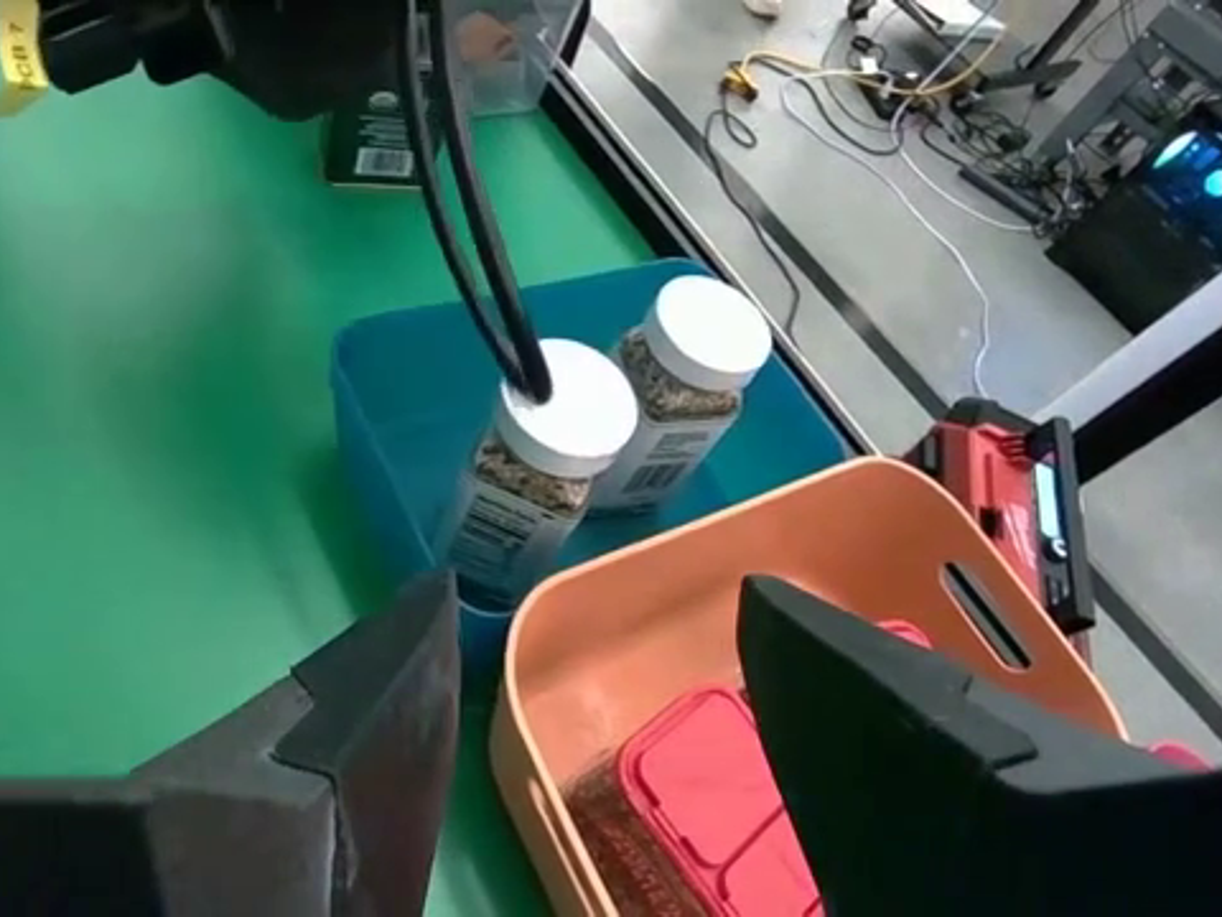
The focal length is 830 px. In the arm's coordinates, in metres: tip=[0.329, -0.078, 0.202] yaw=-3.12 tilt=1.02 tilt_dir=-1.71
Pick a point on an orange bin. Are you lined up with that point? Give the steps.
Orange bin: at (859, 533)
Where the gripper would land if lowered straight down: (398, 885)
Error right in the image ≈ 0.172 m
Error up in the image ≈ 0.133 m
Image right, in the arm's axes = (cos(yaw), sin(yaw)) = (cos(-3.12), sin(-3.12)) = (-1.000, -0.022)
Image up, in the arm's axes = (-sin(yaw), cos(yaw)) = (0.022, -1.000)
Move = error right · image right + error up · image up = 0.172 · (-1.000, -0.022) + 0.133 · (0.022, -1.000) = (-0.169, -0.137) m
New position = tip + move = (0.329, -0.078) + (-0.169, -0.137) = (0.160, -0.215) m
Length of the move = √((-0.169)² + (-0.137)²) = 0.218 m
Lined up (within 0.02 m)? 0.218 ≥ 0.02, so no
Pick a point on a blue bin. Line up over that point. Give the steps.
Blue bin: at (411, 368)
Where the gripper would land if lowered straight down: (398, 885)
Error right in the image ≈ -0.020 m
Error up in the image ≈ 0.181 m
Image right, in the arm's axes = (cos(yaw), sin(yaw)) = (cos(-3.12), sin(-3.12)) = (-1.000, -0.022)
Image up, in the arm's axes = (-sin(yaw), cos(yaw)) = (0.022, -1.000)
Move = error right · image right + error up · image up = -0.020 · (-1.000, -0.022) + 0.181 · (0.022, -1.000) = (0.024, -0.181) m
New position = tip + move = (0.329, -0.078) + (0.024, -0.181) = (0.353, -0.259) m
Length of the move = √(0.024² + (-0.181)²) = 0.183 m
Already lined up (within 0.02 m)? 0.183 ≥ 0.02, so no
